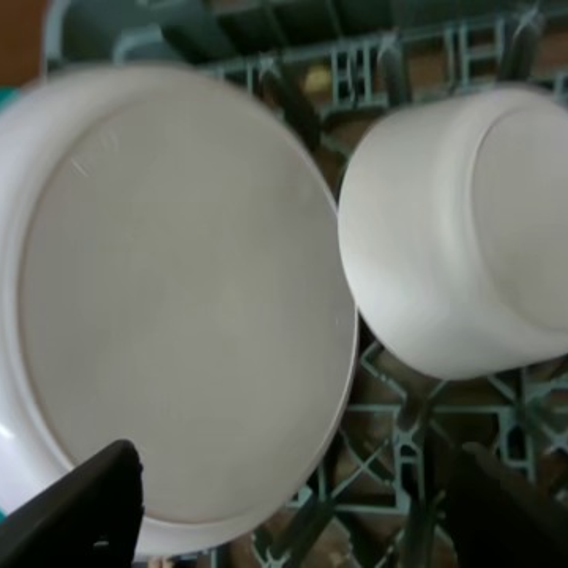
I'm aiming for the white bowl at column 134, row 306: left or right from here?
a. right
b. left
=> b
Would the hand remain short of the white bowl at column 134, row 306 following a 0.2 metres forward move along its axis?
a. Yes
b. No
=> b
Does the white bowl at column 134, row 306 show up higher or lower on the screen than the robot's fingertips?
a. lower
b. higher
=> b
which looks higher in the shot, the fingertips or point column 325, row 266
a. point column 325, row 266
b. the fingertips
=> a
